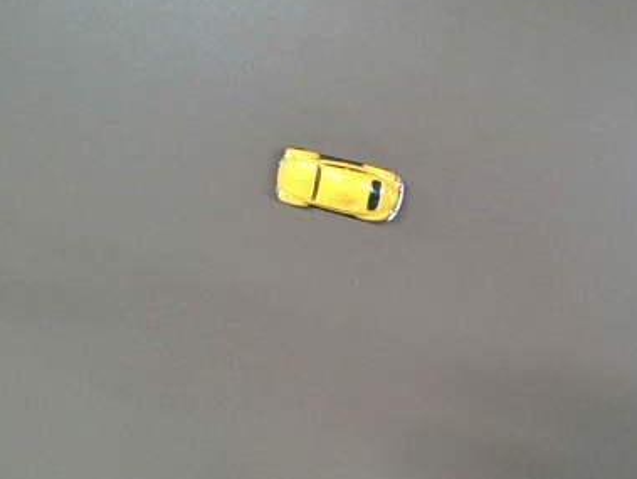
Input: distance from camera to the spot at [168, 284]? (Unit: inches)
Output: 24.3 inches or so.
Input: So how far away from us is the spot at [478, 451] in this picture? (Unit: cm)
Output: It's roughly 60.0 centimetres from the lens.
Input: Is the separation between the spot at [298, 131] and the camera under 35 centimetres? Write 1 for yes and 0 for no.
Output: 0
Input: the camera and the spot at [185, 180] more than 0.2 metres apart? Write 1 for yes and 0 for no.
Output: 1
